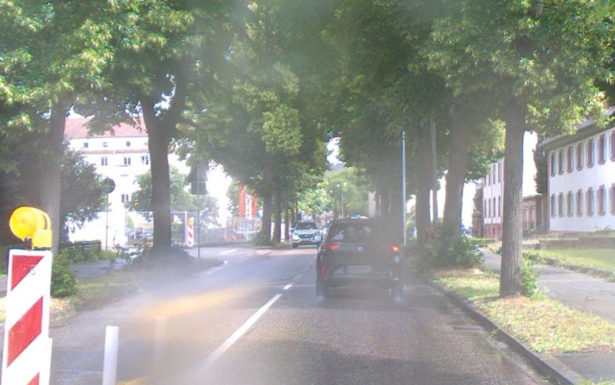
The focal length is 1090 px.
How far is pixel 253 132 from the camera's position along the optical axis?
68.1 meters

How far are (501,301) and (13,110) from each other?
879 cm

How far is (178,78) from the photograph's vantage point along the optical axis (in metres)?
32.2

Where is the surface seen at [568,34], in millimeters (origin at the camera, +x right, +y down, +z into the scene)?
(4378, -2536, 18171)

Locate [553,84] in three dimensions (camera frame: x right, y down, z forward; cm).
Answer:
(418, -174, 1833)

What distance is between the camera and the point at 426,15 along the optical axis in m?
26.3

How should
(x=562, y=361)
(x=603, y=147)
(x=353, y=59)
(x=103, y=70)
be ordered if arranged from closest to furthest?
(x=562, y=361) → (x=103, y=70) → (x=353, y=59) → (x=603, y=147)

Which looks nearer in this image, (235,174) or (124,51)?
(124,51)

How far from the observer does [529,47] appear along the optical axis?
19217 millimetres

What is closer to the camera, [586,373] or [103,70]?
[586,373]

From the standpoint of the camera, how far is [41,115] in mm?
19495

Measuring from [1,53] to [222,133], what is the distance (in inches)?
1922

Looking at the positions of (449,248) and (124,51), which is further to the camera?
(449,248)

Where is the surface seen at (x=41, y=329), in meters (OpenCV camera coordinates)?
(-1.80, 0.89, 7.54)

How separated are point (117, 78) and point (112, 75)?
150 millimetres

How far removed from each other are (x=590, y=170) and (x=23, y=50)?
5486 cm

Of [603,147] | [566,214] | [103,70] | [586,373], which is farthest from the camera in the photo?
[566,214]

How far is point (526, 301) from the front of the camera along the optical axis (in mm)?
17668

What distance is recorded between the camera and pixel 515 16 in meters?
18.5

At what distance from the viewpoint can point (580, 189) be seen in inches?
2844

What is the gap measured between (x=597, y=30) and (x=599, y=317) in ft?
18.6

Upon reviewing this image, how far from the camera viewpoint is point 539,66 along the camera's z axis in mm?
18419

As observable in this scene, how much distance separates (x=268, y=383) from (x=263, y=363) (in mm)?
1317
